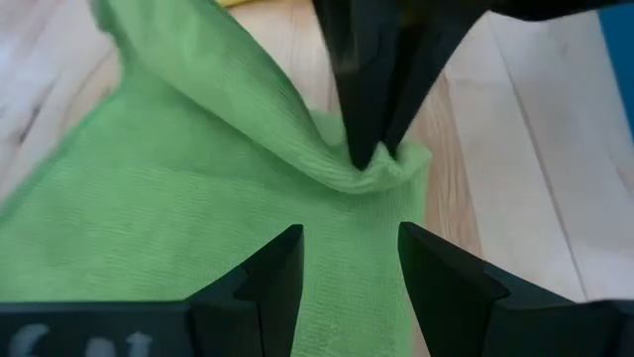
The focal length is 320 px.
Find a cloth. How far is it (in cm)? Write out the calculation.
Position in the image: (196, 165)
Edge pixels: (63, 142), (422, 210)
Apparent size = sqrt((422 - 63)**2 + (210 - 142)**2) = 365 px
Actual size ~ 20.5 cm
Distance from the camera = focal length * actual size / apparent size = 320 * 20.5 / 365 = 18.0 cm
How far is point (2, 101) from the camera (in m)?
0.198
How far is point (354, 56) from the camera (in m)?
0.106
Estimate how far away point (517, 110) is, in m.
0.203
